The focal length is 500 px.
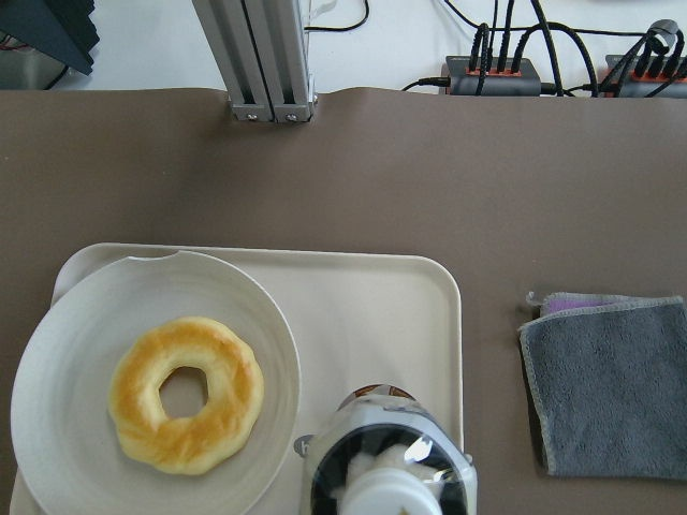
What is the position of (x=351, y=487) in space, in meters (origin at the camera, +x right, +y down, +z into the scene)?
(0.002, 0.075, 0.161)

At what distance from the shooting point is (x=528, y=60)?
535 millimetres

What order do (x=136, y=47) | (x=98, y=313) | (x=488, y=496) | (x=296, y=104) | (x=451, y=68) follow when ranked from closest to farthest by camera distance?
(x=488, y=496), (x=98, y=313), (x=296, y=104), (x=451, y=68), (x=136, y=47)

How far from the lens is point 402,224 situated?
15.65 inches

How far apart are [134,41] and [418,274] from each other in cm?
43.0

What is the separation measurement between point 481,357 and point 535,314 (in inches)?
2.12

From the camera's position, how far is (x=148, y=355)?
0.340 meters

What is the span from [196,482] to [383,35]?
49.0cm

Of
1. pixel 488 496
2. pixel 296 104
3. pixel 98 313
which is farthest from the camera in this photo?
pixel 296 104

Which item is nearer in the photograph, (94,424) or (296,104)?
(94,424)

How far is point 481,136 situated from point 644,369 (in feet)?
0.713

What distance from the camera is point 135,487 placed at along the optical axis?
34.2 cm

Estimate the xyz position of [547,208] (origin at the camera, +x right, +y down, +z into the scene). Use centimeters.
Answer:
(16.4, -3.8, 40.0)

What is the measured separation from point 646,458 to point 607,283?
4.94 inches

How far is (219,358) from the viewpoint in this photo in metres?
0.338

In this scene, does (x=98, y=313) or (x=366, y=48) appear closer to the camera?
(x=98, y=313)

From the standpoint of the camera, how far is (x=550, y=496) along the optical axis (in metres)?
0.341

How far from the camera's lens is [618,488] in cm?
34.2

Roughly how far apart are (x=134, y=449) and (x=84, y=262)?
15.1cm

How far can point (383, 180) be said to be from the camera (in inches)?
16.07

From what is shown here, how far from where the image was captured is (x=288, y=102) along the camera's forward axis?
0.400 m

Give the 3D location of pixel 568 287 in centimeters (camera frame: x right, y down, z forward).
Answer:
(17.2, 2.4, 38.2)

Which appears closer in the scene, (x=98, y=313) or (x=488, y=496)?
(x=488, y=496)
